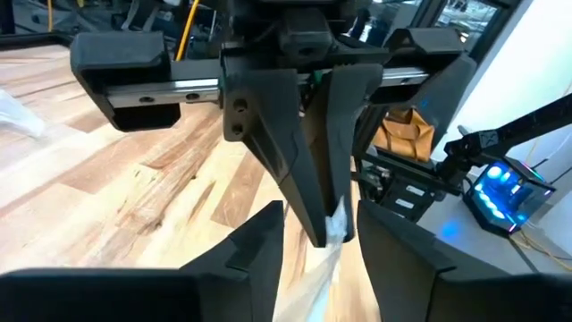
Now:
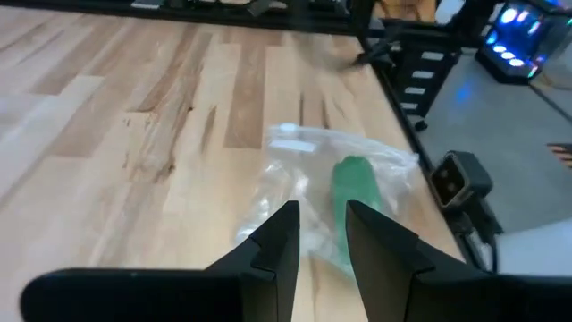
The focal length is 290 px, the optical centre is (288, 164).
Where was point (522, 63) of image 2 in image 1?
[502, 216]
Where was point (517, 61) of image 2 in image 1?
[499, 213]
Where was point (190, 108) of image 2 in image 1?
[194, 177]
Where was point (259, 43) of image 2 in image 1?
hidden
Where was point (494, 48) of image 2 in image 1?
[481, 196]
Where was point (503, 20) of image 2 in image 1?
[490, 174]
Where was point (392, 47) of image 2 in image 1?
[383, 173]
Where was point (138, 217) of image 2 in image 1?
[113, 261]
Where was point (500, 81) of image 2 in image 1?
[482, 227]
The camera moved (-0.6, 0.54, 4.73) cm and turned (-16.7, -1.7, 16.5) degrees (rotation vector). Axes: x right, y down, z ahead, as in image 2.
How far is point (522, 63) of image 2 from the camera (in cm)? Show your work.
In image 1: (502, 216)
Lens distortion: small
Corrected for the turn = (502, 216) rotated by (16.7, 1.7, -16.5) degrees = (514, 65)
Disparity in x = 514 - 522 = -8 px, too small to triangulate
Depth ~ 211.8 cm
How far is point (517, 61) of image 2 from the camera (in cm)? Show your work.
In image 1: (499, 213)
Lens distortion: small
Corrected for the turn = (499, 213) rotated by (16.7, 1.7, -16.5) degrees = (511, 63)
Disparity in x = 511 - 517 = -6 px, too small to triangulate
Depth ~ 213.1 cm
